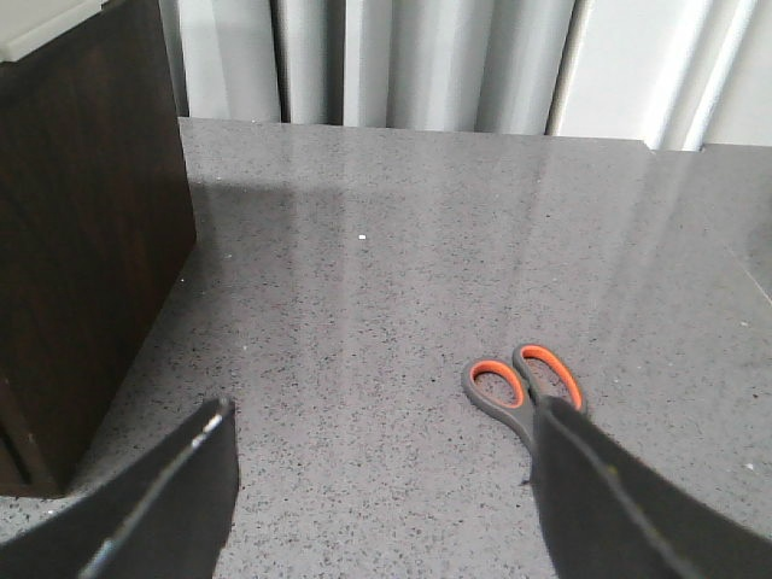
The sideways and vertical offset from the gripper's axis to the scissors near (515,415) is 8.1 cm to the right and 14.2 cm down.
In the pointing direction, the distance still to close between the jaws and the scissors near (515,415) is 21.9 cm.
